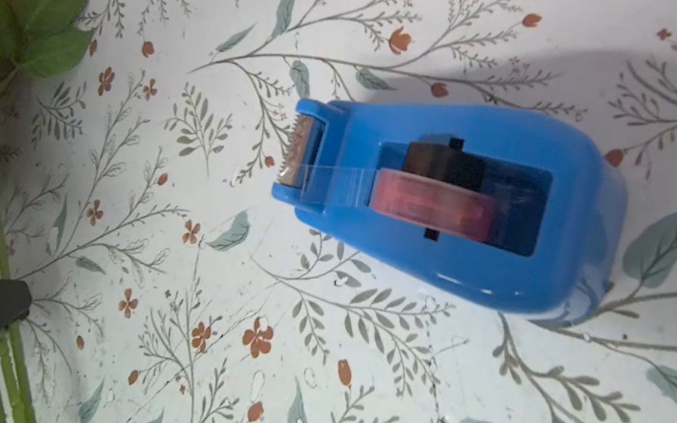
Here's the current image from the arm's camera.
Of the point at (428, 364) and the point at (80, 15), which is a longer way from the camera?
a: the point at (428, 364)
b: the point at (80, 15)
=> b
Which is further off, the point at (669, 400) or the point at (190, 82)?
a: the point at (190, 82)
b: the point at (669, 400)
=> a
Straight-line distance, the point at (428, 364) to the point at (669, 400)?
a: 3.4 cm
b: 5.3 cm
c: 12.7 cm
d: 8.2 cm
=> d
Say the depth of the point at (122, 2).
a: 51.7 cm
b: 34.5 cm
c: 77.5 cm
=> b
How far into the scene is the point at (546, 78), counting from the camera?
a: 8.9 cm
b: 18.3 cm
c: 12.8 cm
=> b
